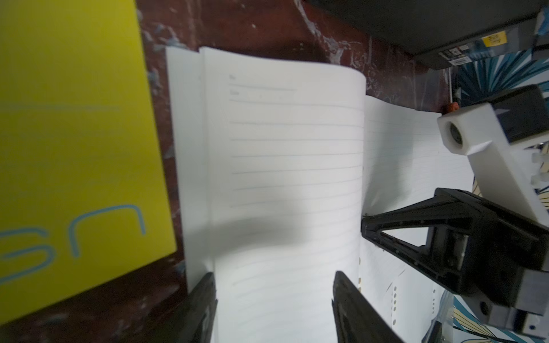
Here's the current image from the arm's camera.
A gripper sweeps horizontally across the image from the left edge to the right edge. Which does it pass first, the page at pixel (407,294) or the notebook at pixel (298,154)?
The notebook

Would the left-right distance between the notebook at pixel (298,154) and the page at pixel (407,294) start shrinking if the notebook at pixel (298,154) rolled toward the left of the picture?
No

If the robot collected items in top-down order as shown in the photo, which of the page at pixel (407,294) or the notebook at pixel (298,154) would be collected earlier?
The notebook

